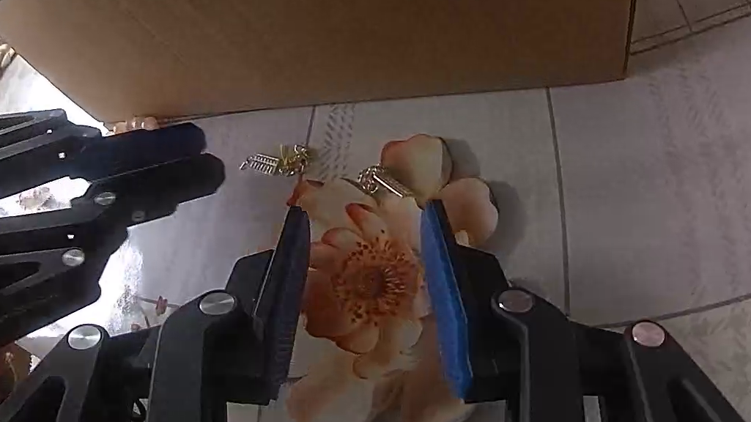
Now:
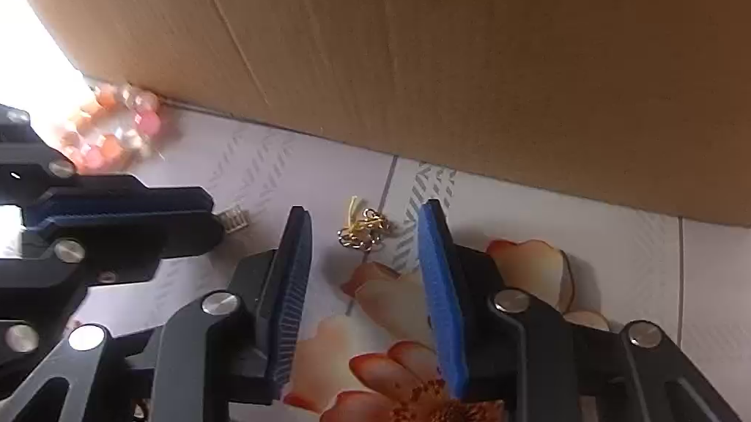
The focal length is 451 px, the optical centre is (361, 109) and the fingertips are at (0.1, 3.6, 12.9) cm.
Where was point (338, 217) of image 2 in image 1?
[279, 158]
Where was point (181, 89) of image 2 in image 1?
[168, 107]
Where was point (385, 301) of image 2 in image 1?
[315, 204]
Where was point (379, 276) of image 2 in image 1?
[309, 188]
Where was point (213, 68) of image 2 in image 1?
[176, 84]
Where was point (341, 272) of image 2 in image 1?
[286, 195]
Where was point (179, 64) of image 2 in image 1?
[161, 89]
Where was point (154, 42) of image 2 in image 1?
[141, 78]
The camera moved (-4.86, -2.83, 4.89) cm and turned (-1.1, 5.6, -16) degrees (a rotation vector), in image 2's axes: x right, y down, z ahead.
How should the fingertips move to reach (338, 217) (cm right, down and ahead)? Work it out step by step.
Match in image 1: (279, 158)
Lens distortion: small
Without the rotation = (279, 158) rotated by (1.1, -5.6, 16) degrees = (224, 119)
Disparity in x = 224 - 338 = -114 px
Pixels from centre = 224 - 361 = -137 px
Depth = (focal length * move right - pixels from centre * move ahead) / disparity = (451 * (-4.86) - (-137) * 4.89) / (-114) = (-2191.86 - (-669.93)) / (-114) = -1521.93 / (-114) = 13.4 cm
Right of the camera = (x - centre x) * depth / focal length = (338 - 361) * 13.4 / 451 = -0.7 cm
Down from the camera = (y - centre y) * depth / focal length = (217 - 109) * 13.4 / 451 = 3.2 cm
From the fingertips = (right, down, depth) - fingertips = (-0.7, 3.2, 13.4) - (0.1, 3.6, 12.9) = (-0.8, -0.4, 0.5) cm
Would closing now pinch that exact spot? yes
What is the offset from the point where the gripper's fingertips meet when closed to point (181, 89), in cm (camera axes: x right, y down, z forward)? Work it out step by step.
Match in image 1: (168, 107)
Lens distortion: too large to triangulate
Depth by eye ≈ 15.9 cm
Right of the camera ≈ -6.7 cm
Down from the camera ≈ -0.8 cm
From the fingertips = (right, down, depth) - fingertips = (-6.7, -0.8, 15.9) - (0.1, 3.6, 12.9) = (-6.8, -4.4, 3.0) cm
Would closing now pinch that exact spot? no
